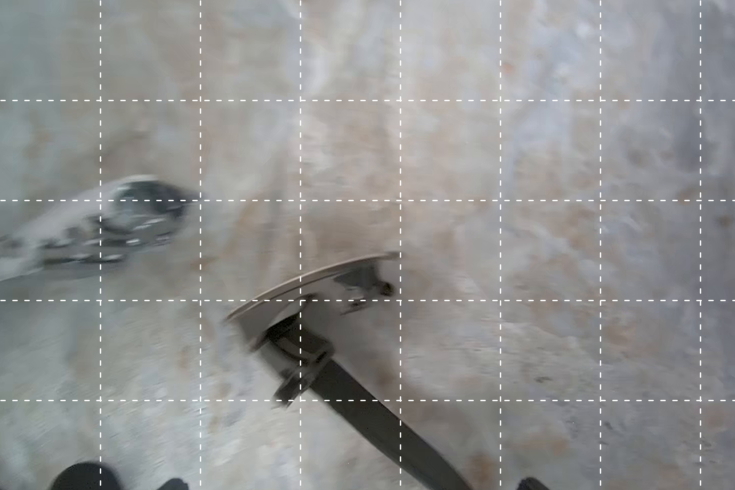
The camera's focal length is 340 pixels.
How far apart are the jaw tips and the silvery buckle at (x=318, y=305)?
From the end effector fingertips to the silvery buckle at (x=318, y=305) it is 7.4 centimetres.
